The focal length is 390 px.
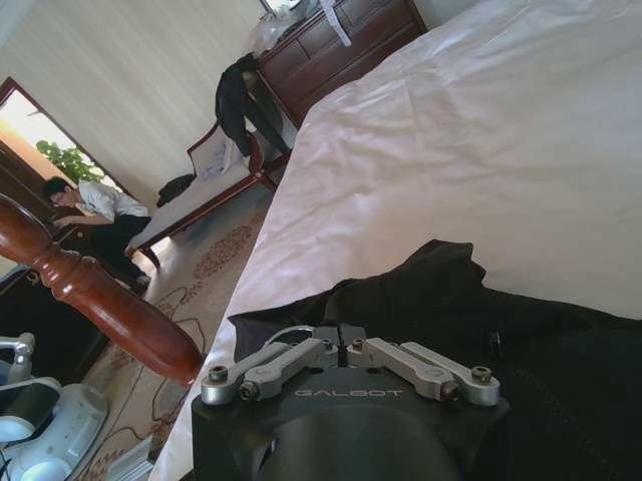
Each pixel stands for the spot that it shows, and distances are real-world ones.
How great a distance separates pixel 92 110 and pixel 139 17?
1.075 metres

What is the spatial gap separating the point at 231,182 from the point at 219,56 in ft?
3.745

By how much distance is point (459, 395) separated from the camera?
0.126 metres

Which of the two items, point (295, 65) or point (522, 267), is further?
point (295, 65)

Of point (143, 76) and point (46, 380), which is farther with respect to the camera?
point (143, 76)

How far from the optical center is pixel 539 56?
705mm

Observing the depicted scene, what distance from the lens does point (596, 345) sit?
265 mm

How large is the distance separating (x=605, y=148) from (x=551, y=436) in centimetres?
34.9

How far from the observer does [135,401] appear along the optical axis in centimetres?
205.8

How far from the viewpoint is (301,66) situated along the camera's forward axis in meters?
2.864

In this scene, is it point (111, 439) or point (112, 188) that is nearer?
point (111, 439)

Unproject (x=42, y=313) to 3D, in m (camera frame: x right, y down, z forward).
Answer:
(-2.064, 0.530, 2.932)

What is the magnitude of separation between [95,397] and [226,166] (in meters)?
1.853

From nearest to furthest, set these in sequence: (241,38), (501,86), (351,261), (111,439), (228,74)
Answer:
(351,261)
(501,86)
(111,439)
(228,74)
(241,38)

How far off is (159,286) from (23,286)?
37.68 inches

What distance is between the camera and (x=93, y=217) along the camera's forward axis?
3.313m

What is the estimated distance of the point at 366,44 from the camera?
2.716 metres

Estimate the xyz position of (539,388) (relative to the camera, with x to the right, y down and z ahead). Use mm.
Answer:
(153, 100, 268)

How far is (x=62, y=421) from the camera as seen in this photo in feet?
6.273

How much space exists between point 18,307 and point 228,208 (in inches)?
72.68

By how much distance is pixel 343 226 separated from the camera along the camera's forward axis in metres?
0.655

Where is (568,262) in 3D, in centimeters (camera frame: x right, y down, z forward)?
(23.6, 1.8, 36.5)

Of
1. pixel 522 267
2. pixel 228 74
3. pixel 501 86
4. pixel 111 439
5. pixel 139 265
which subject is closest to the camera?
pixel 522 267
